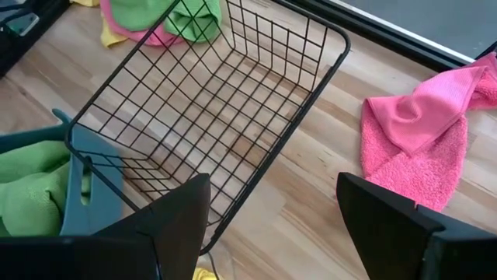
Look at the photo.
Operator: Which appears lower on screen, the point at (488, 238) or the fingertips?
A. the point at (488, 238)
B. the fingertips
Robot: A
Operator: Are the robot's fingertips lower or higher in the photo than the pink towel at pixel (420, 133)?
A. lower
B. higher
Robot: A
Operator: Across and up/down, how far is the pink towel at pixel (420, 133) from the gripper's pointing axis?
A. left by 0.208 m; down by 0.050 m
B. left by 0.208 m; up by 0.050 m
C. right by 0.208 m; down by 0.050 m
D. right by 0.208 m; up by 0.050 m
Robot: C
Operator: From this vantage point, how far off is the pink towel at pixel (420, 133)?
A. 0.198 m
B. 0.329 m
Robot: B
